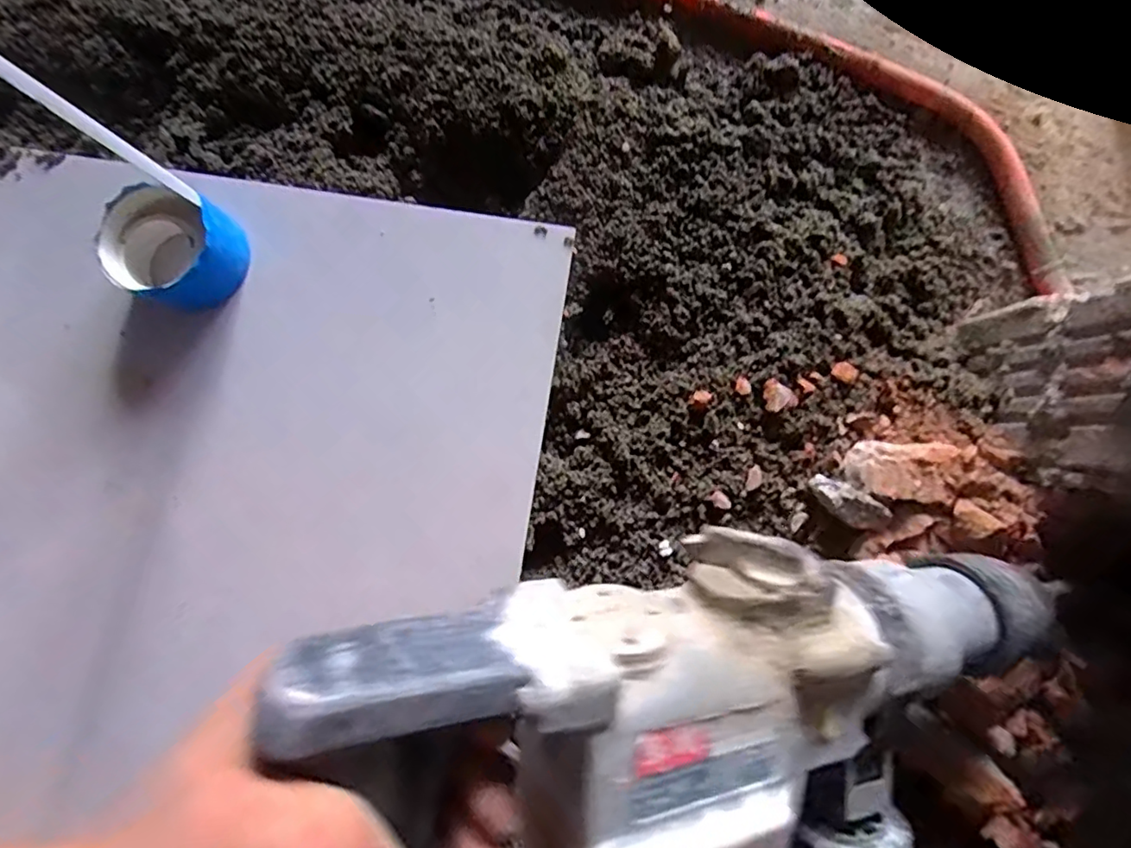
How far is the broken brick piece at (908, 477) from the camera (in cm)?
36.5
